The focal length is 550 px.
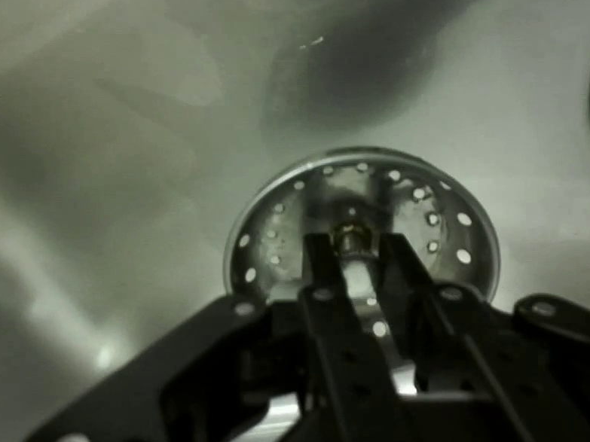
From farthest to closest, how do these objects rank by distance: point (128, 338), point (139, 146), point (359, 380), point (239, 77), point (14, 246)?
point (128, 338) > point (14, 246) > point (139, 146) > point (239, 77) > point (359, 380)

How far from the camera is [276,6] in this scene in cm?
20.5

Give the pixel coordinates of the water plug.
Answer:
(448, 231)

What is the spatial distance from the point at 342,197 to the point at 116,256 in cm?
16.3

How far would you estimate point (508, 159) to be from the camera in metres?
0.232

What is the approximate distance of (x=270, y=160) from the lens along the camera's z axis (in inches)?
9.61

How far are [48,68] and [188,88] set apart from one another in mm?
63

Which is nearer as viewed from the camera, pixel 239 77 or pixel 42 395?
pixel 239 77

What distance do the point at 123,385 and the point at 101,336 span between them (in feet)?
0.778

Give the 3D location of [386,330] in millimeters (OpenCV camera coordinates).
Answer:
(25, 30, 156)

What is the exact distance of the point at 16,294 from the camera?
0.281m

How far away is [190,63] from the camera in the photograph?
0.727ft

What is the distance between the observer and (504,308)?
0.279 m

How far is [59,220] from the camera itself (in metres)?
0.276

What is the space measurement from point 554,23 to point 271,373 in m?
0.160

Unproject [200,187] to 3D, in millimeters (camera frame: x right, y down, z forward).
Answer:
(-45, -16, 258)

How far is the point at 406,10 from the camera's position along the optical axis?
20.1 centimetres

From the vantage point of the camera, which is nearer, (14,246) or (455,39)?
(455,39)
